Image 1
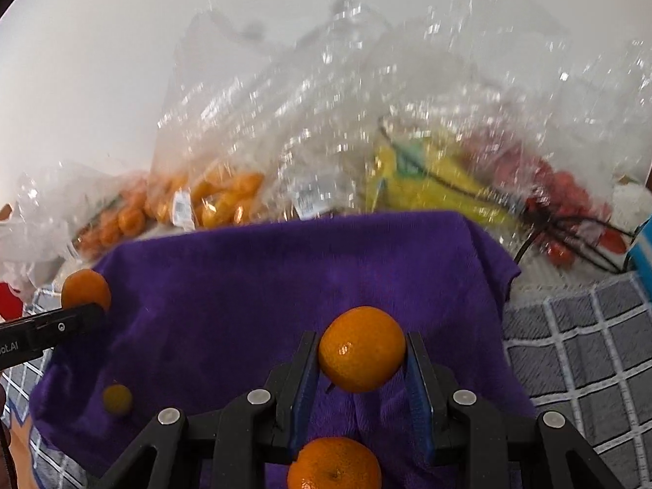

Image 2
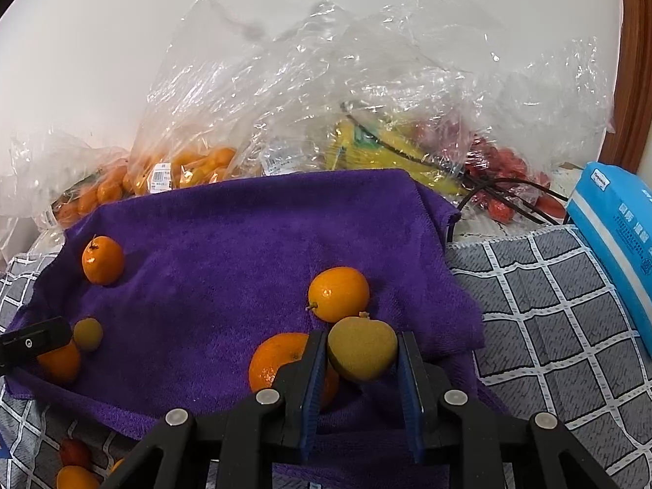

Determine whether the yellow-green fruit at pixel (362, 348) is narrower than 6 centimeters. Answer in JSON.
{"answer": true}
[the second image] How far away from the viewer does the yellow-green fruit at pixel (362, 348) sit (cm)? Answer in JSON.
{"answer_cm": 10.7}
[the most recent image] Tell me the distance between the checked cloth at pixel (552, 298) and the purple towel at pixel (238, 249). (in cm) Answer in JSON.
{"answer_cm": 23.7}
